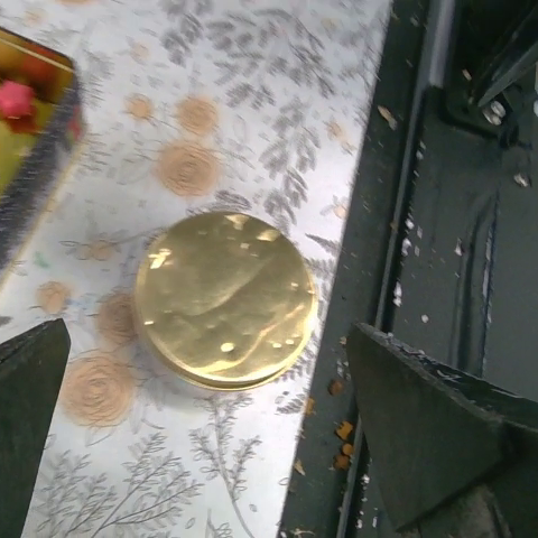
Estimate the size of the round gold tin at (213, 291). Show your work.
True size ≈ 8.2 cm
Opposite edges: (151, 245), (297, 354)
Apparent size = √((297 - 151)² + (354 - 245)²) = 182 px
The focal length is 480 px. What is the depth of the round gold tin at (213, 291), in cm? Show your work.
Depth = focal length × true size / apparent size = 480 × 8.2 / 182 = 21.6 cm
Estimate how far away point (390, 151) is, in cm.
34.7
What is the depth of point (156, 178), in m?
0.305
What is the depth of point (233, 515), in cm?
24.9
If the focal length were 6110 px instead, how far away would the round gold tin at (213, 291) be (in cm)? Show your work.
Depth = focal length × true size / apparent size = 6110 × 8.2 / 182 = 275.3 cm
